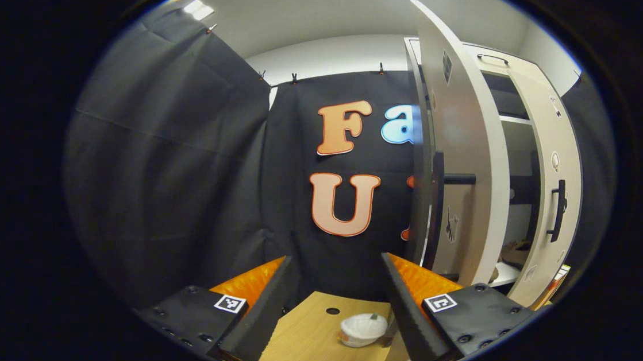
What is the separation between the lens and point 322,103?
0.903 m

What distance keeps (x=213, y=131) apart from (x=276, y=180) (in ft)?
1.286

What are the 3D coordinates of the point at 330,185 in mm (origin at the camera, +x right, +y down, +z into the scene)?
(41, 24, 820)

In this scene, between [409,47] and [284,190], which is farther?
[284,190]

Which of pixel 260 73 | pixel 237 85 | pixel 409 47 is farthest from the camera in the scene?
pixel 260 73

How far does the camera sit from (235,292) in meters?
0.081

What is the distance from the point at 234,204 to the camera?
716 mm

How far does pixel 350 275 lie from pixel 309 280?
249mm

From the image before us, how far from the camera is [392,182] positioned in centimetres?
73.1

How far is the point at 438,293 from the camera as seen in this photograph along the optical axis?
71 millimetres

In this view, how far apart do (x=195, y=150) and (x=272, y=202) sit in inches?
17.46

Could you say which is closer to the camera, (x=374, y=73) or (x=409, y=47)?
(x=409, y=47)

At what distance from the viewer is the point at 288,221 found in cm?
88.4

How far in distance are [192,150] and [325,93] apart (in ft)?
2.451

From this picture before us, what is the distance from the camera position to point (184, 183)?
489 millimetres

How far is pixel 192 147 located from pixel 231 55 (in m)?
0.517

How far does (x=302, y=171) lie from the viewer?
35.17 inches

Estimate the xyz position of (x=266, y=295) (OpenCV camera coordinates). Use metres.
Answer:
(-0.033, 0.076, 0.084)

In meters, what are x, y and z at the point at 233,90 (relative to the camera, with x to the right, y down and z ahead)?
(-0.405, -0.448, 0.665)

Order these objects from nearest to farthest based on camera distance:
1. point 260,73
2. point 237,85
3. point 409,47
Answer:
point 409,47 → point 237,85 → point 260,73

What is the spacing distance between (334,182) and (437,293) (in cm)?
74.6

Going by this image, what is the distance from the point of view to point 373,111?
0.797m
